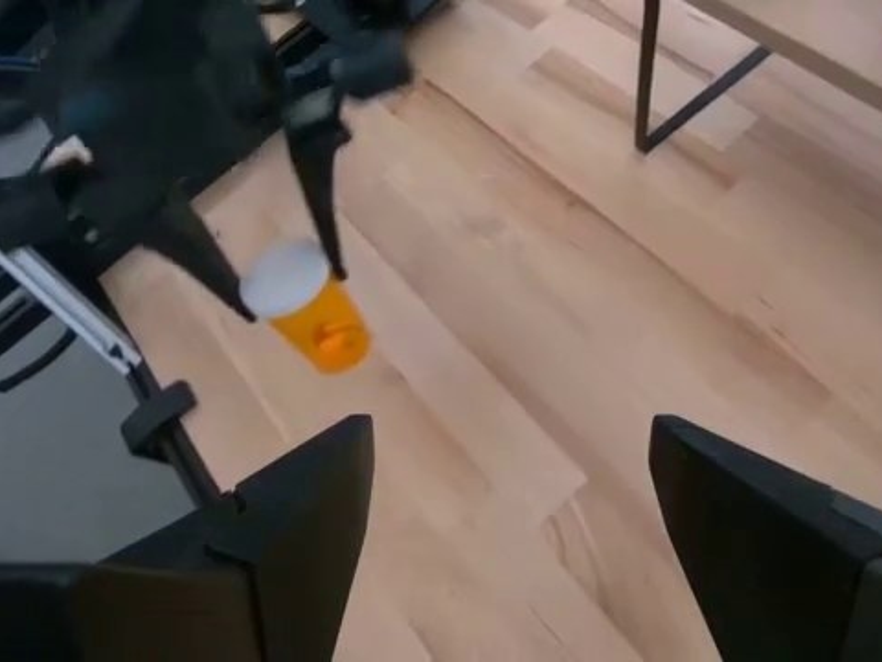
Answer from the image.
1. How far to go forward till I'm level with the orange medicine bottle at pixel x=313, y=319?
7.5 in.
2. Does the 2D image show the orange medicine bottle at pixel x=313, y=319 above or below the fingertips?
Above.
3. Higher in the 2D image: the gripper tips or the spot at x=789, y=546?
The gripper tips.
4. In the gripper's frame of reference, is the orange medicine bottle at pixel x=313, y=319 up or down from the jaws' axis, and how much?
Down by 1.7 in.
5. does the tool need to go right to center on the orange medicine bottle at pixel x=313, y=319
No.
